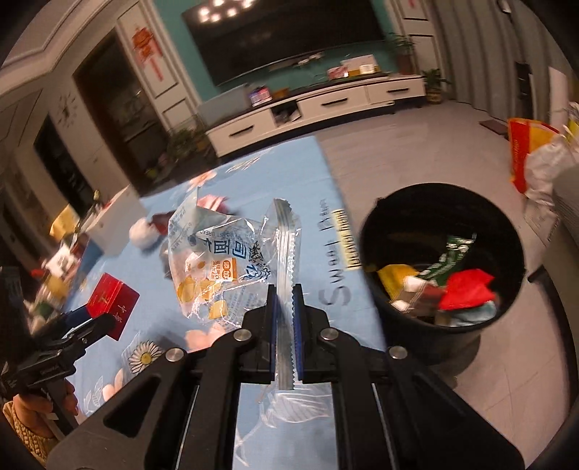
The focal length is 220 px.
Prompt: how far away is the black bin located at 442,268 from the camera in this shot
Response: 0.28 meters.

Prompt: The point at 125,116 nearer to the lens than the point at 415,75?
Response: No.

Prompt: I need the actual distance from the point at 244,329 to the black bin located at 442,268, not the on-screen one.
Response: 0.32 meters.

Prompt: Is it the point at 244,329 or the point at 212,54 that's farther from the camera?
Response: The point at 212,54.

Prompt: From this vantage point, how far off is the point at 206,118?
Response: 1.77 meters.

Prompt: Looking at this photo, what's the depth of the point at 450,166?
Response: 0.92 meters.

